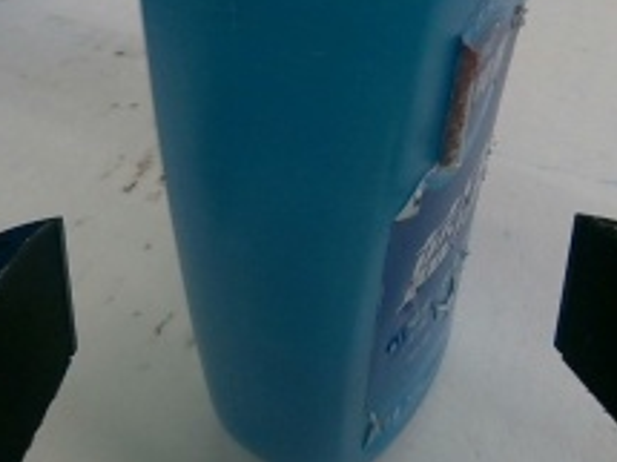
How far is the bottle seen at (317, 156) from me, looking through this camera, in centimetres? 8.6
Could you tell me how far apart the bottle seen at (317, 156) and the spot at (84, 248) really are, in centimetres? 14.1
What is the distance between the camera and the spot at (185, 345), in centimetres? 18.0
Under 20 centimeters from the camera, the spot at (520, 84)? No
